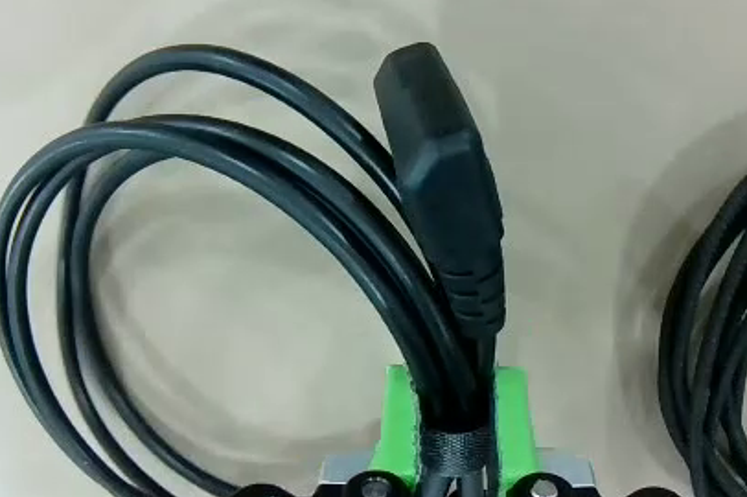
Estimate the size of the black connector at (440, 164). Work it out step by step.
Physical size ≈ 6.5 cm
Endpoints: (411, 47), (490, 363)
Size in pixels = √((490 − 411)² + (363 − 47)²) = 326 px
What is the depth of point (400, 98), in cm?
11.6
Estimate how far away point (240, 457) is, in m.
0.210
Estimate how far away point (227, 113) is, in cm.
19.0
